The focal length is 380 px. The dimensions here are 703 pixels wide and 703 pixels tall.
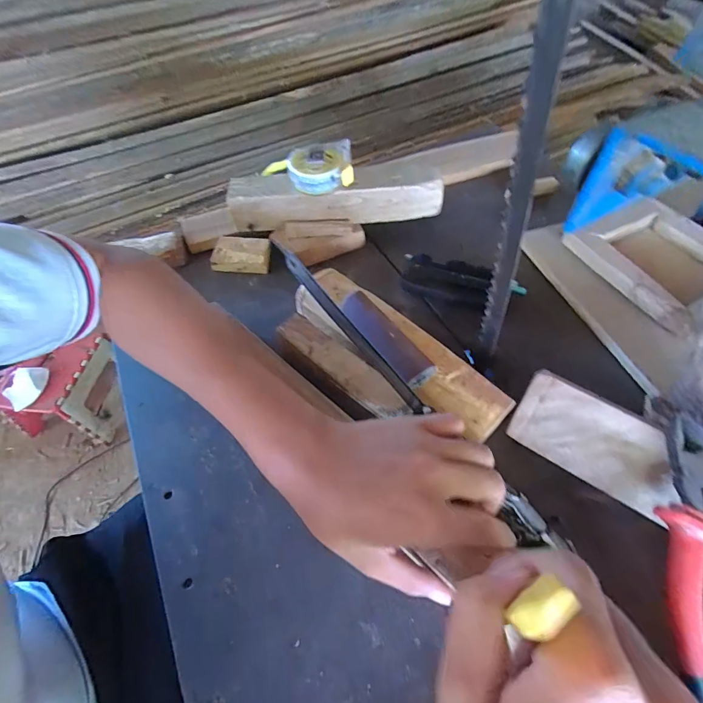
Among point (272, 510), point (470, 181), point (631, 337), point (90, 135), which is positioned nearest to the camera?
point (272, 510)

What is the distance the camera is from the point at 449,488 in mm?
215

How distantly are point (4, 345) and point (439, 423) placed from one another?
0.277 m

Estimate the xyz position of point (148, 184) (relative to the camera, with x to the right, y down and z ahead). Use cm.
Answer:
(-64.2, -52.7, 118.7)

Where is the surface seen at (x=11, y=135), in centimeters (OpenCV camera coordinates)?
(-99.7, -63.5, 110.2)

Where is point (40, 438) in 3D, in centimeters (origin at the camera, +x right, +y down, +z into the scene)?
(-90.7, 25.2, 109.4)

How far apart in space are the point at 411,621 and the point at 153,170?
4.553 ft

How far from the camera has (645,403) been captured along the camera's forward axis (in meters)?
0.327

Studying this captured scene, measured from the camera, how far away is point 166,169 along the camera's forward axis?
47.24 inches

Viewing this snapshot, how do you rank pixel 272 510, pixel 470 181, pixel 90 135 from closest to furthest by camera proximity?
pixel 272 510, pixel 470 181, pixel 90 135

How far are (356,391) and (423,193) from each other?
258 mm

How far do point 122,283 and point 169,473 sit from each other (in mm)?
163

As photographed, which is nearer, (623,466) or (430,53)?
(623,466)

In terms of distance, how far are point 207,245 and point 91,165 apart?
102.5 cm

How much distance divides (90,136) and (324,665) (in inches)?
57.72

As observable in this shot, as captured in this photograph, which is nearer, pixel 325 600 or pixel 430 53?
pixel 325 600

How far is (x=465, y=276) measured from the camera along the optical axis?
16.43 inches

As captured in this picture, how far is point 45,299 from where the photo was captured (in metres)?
0.243

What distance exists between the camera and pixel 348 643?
254 mm

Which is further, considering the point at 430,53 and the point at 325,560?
the point at 430,53

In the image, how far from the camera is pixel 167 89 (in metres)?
1.157

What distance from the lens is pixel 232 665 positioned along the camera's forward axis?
0.818 ft

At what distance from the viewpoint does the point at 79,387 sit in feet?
3.360
